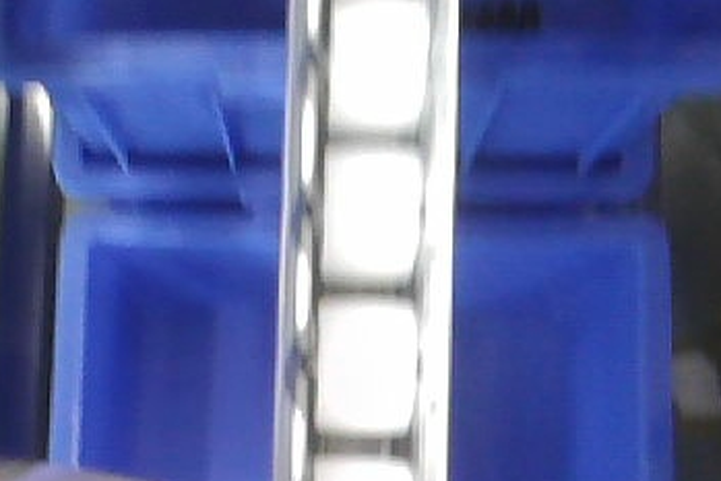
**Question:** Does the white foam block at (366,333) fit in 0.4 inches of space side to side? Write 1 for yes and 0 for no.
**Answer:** 0

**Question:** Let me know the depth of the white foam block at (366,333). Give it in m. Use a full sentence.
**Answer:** The white foam block at (366,333) is at a depth of 0.232 meters.

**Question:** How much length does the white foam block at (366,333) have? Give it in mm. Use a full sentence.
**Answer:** The span of the white foam block at (366,333) along its longest direction is 31 millimeters.

